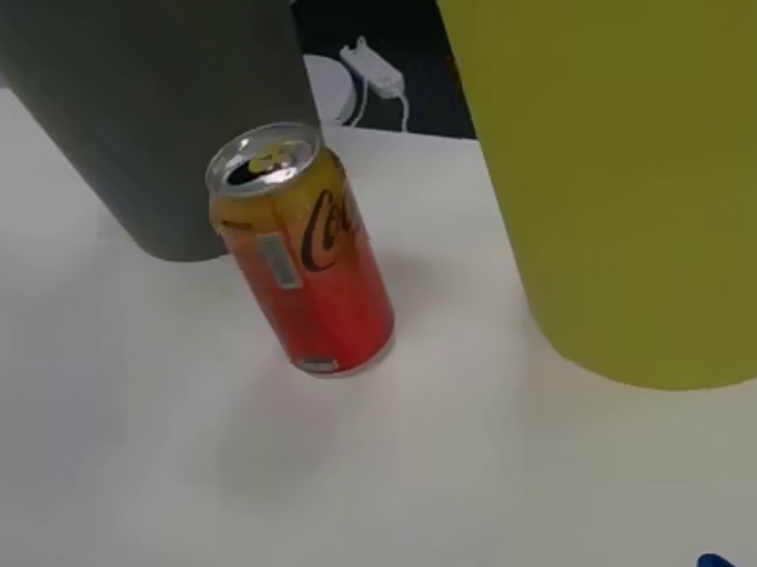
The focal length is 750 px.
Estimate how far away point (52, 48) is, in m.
0.388
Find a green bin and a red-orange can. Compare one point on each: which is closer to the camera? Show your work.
Green bin: pixel (672, 75), depth ≈ 22.4 cm
Red-orange can: pixel (301, 252), depth ≈ 33.8 cm
Comparison: 22.4 < 33.8
Closer: green bin
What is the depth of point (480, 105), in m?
0.289
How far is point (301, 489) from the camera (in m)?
0.363
